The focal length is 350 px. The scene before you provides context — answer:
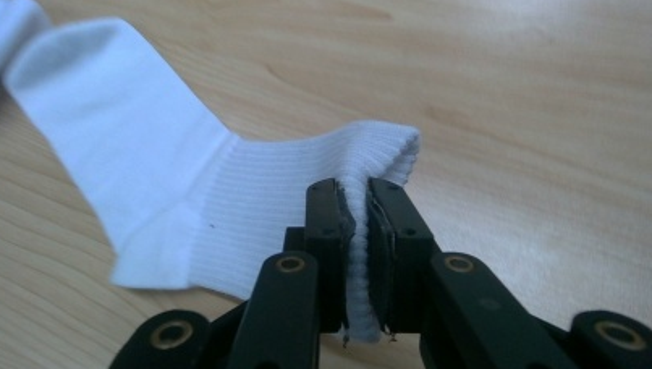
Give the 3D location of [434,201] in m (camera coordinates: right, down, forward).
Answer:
(0.050, 0.008, 0.163)

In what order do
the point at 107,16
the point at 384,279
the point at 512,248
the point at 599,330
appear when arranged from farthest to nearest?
1. the point at 107,16
2. the point at 512,248
3. the point at 384,279
4. the point at 599,330

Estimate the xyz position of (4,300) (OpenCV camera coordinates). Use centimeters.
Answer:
(-16.7, 6.0, 17.8)

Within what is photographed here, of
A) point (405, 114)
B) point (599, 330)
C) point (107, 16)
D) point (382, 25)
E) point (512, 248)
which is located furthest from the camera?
point (107, 16)

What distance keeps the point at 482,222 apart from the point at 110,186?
0.19m

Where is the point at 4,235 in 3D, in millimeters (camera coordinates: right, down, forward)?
(-178, 28, 191)

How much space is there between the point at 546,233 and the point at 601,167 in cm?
4.1

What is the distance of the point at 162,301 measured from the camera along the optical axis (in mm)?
166

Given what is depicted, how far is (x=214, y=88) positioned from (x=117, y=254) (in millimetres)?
104

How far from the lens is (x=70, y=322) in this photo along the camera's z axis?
0.17m

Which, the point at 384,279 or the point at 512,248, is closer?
the point at 384,279

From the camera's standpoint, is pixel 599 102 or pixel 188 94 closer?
pixel 599 102

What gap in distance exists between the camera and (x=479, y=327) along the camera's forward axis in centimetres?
5.2

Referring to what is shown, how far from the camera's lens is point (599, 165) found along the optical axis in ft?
0.52

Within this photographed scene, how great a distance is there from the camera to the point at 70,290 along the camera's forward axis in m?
0.17

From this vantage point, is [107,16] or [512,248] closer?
[512,248]

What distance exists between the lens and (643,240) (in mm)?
146

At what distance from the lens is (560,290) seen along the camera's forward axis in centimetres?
14.4

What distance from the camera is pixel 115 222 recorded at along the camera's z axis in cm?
18.0

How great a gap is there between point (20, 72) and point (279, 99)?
16.2cm

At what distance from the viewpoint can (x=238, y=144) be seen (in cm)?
18.0

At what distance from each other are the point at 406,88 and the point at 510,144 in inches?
2.27

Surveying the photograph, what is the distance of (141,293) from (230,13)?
0.17 meters
